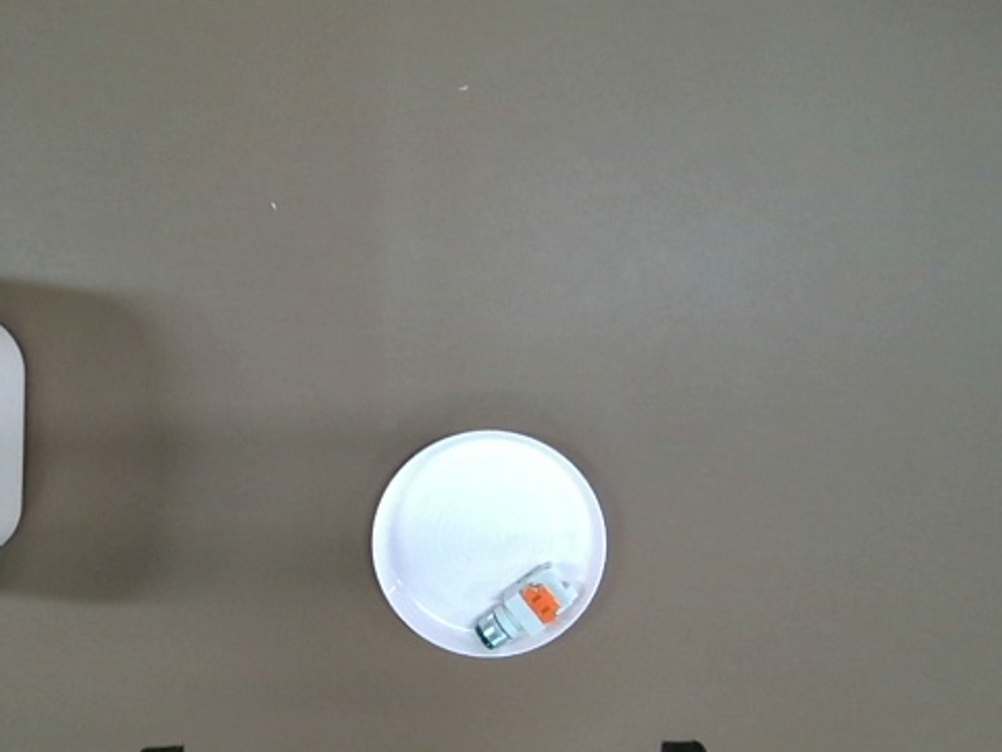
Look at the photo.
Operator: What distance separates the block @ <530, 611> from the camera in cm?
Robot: ~63.6 centimetres.
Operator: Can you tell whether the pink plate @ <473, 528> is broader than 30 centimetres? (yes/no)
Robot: No.
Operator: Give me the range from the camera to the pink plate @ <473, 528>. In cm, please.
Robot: ~64.4 centimetres.
